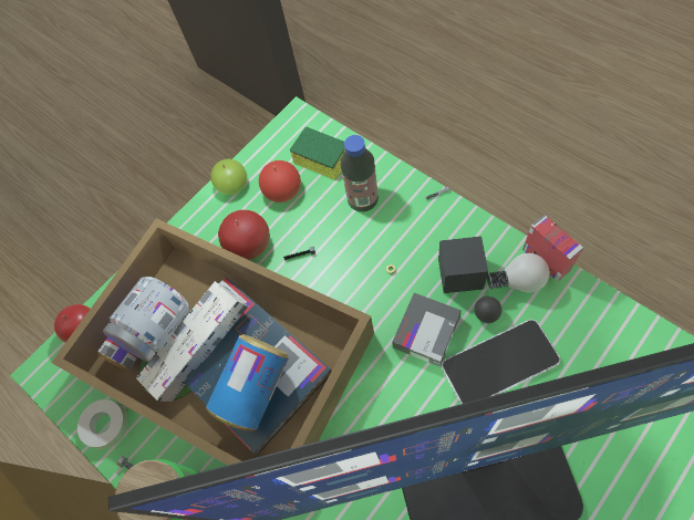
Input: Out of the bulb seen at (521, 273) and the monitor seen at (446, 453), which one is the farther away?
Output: the bulb
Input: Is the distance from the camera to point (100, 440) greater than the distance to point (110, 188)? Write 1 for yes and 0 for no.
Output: 0
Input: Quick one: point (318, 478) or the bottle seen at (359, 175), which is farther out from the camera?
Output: the bottle seen at (359, 175)
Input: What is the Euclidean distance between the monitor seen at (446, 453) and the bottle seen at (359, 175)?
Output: 506 mm
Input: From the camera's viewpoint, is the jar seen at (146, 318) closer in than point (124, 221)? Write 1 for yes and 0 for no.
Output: 1
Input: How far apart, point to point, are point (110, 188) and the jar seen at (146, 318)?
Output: 1433 mm
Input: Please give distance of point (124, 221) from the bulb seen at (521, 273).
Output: 1547 mm
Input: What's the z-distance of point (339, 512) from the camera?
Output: 781 mm
